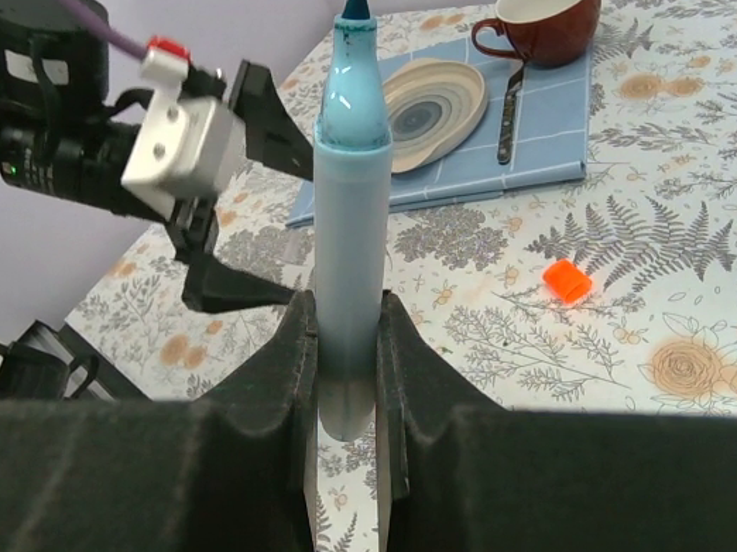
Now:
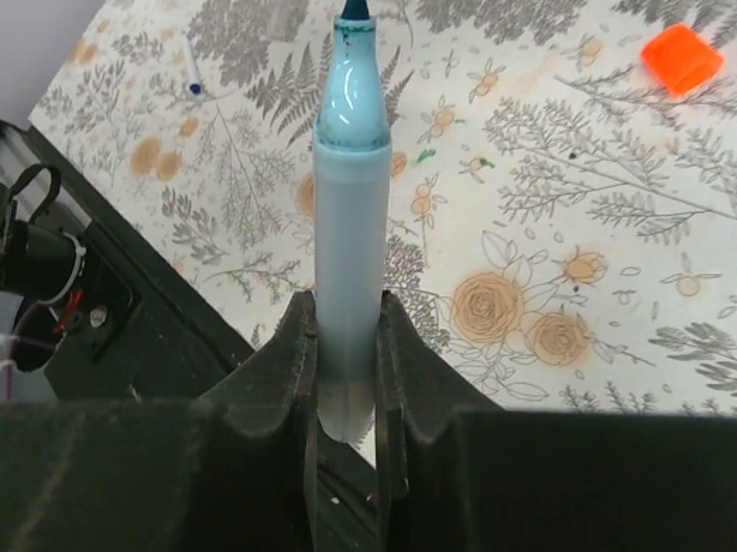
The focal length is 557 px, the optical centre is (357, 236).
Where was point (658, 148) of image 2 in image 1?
[560, 338]
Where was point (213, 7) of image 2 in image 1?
[239, 239]
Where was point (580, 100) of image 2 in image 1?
[508, 307]
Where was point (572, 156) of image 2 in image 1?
[505, 344]
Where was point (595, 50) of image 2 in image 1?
[515, 274]
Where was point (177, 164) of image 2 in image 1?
[202, 356]
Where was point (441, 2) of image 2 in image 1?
[411, 241]
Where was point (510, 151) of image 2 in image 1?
[463, 342]
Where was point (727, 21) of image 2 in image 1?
[593, 258]
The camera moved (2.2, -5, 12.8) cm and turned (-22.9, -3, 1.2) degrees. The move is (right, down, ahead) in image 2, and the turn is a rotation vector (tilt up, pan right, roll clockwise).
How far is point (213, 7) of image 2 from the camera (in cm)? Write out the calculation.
Same point in image 1: (239, 239)
Lens distortion: small
Without the rotation = (239, 239) rotated by (22.9, 3, -1.2) degrees = (259, 8)
Disparity in x = 259 - 213 = 46 px
Pixels from centre = 259 - 357 = -98 px
Depth = (focal length × move right - pixels from centre × move ahead) / disparity = (557 × 2.2 - (-98) × 12.8) / 46 = (1225.4 - (-1254.4)) / 46 = 2479.8 / 46 = 53.9 cm
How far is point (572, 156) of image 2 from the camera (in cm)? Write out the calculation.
Same point in image 1: (505, 344)
Lens distortion: small
Without the rotation = (505, 344) rotated by (22.9, 3, -1.2) degrees = (538, 115)
Disparity in y = 115 - 156 = -41 px
Pixels from centre = 115 - 236 = -121 px
Depth = (focal length × move down - pixels from centre × move ahead) / disparity = (557 × (-5) - (-121) × 12.8) / (-41) = (-2785 - (-1548.8)) / (-41) = -1236.2 / (-41) = 30.2 cm
